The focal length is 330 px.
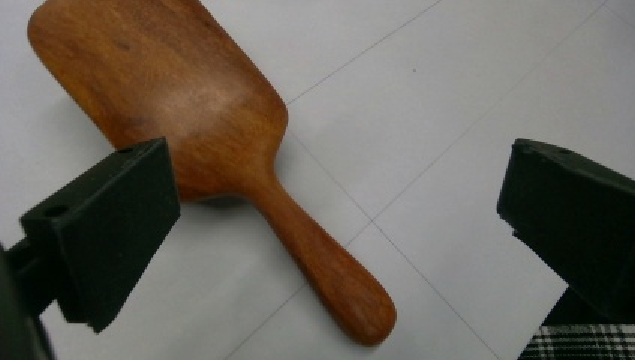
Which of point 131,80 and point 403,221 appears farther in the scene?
point 403,221

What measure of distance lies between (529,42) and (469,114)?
0.097 metres

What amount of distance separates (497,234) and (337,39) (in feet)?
0.559

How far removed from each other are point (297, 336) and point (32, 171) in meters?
0.170

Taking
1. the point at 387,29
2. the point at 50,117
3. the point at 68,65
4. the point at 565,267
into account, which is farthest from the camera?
the point at 387,29

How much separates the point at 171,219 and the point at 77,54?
0.121 metres

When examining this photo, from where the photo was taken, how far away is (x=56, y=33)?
0.493 feet

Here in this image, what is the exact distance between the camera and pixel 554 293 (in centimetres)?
19.1

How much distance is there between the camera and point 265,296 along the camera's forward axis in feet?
0.558

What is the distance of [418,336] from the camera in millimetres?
173

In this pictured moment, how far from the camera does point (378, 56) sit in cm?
23.4

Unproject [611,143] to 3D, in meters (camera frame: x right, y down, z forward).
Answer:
(0.216, -0.026, 0.235)

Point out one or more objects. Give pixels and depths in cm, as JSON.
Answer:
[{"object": "handle", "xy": [330, 275], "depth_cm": 15.7}]

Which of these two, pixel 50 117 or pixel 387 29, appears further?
pixel 387 29

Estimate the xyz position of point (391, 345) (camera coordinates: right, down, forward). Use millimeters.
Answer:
(40, 87, 169)

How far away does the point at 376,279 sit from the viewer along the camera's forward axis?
7.10 inches

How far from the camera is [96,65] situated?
15.1cm

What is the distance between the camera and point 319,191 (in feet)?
0.636
